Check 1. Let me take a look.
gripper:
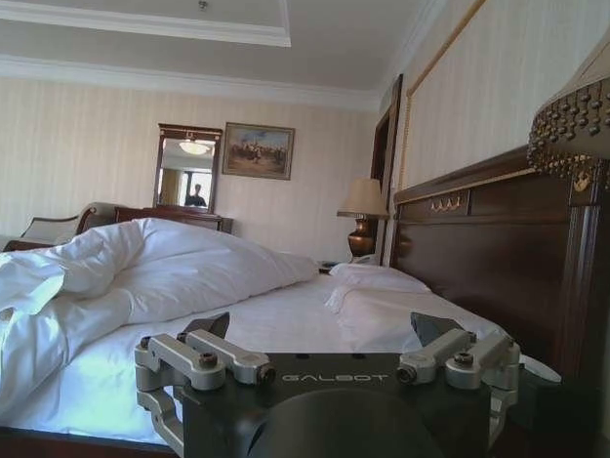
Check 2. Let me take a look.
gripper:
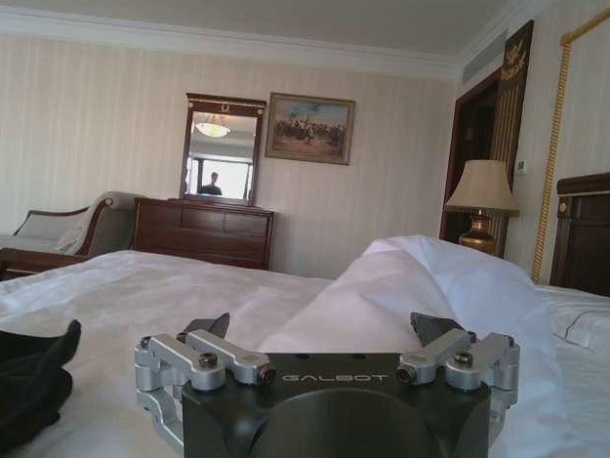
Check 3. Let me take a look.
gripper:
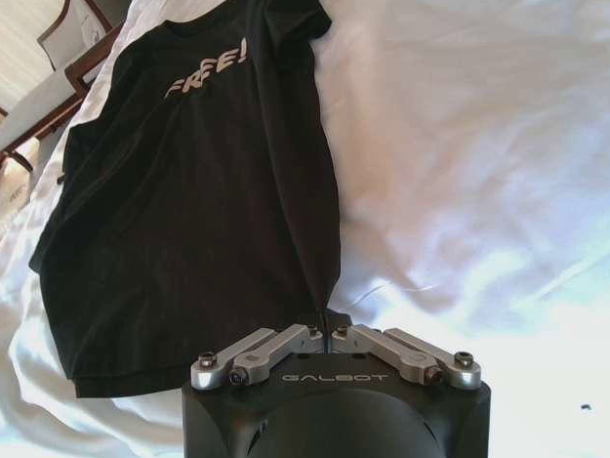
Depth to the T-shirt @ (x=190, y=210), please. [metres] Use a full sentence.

The camera sees the T-shirt @ (x=190, y=210) at a depth of 0.37 metres.

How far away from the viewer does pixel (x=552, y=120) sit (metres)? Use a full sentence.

Measured from the camera, pixel (x=552, y=120) is 0.25 metres away.

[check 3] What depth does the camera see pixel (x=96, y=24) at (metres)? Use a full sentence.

The distance from the camera to pixel (x=96, y=24) is 2.72 metres.

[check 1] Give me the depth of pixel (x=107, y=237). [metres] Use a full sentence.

The camera sees pixel (x=107, y=237) at a depth of 1.06 metres.

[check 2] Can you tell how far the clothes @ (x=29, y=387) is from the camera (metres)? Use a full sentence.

The range from the camera to the clothes @ (x=29, y=387) is 0.39 metres.

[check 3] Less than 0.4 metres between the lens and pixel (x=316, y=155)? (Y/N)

Y

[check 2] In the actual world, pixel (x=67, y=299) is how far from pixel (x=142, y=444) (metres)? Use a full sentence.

The direct distance between pixel (x=67, y=299) and pixel (x=142, y=444) works out to 0.57 metres.

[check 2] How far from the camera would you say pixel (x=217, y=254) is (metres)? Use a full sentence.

The camera is separated from pixel (x=217, y=254) by 3.13 metres.

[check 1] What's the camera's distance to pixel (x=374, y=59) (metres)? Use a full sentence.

The camera's distance to pixel (x=374, y=59) comes out to 3.56 metres.

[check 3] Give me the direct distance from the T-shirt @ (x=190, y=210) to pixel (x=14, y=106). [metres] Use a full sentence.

The Euclidean distance from the T-shirt @ (x=190, y=210) to pixel (x=14, y=106) measures 4.60 metres.

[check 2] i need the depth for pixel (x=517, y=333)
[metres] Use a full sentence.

The distance from the camera to pixel (x=517, y=333) is 0.48 metres.

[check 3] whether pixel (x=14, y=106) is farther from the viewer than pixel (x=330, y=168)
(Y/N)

Y

